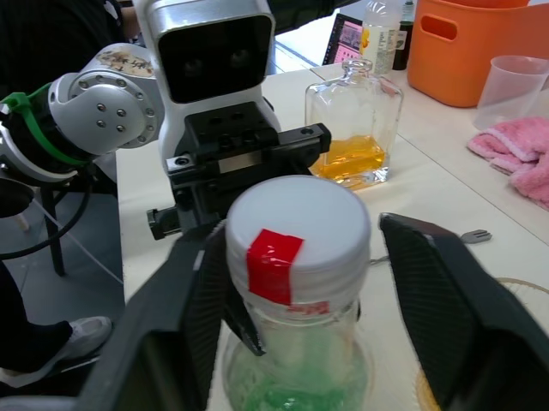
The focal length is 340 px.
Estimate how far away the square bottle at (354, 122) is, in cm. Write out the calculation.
True size ≈ 9.9 cm
Endpoints: (304, 113), (396, 131)
Apparent size = √((396 − 304)² + (131 − 113)²) = 94 px
Depth = focal length × true size ÷ apparent size = 340 × 9.9 ÷ 94 = 35.8 cm
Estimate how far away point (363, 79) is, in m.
0.326
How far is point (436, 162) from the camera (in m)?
0.430
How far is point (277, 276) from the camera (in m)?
0.077
